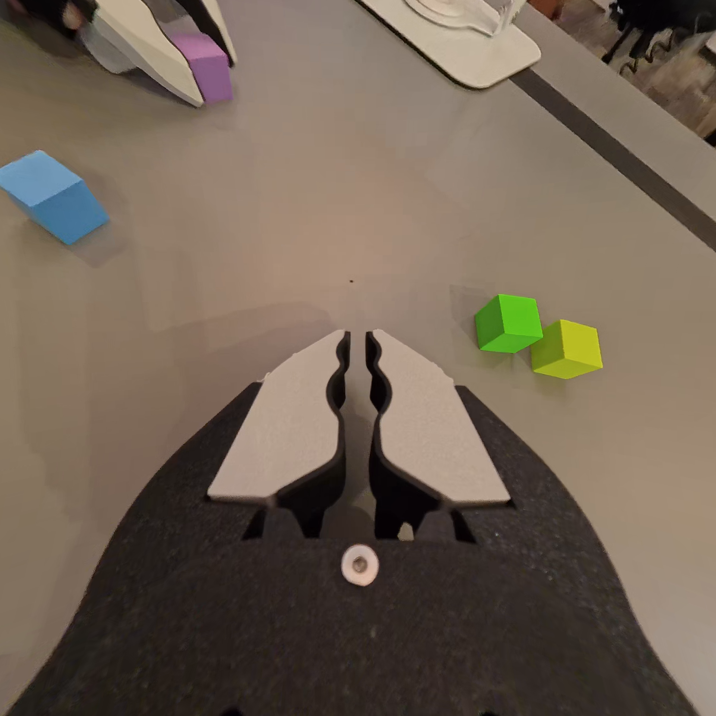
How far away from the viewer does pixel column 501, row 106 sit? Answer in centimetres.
29.4 cm.
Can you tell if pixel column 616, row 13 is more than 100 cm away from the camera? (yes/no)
Yes.
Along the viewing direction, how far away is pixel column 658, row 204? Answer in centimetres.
29.2 cm.
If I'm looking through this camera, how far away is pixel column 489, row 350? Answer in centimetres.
19.0 cm.
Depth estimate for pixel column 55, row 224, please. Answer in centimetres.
14.4 cm.
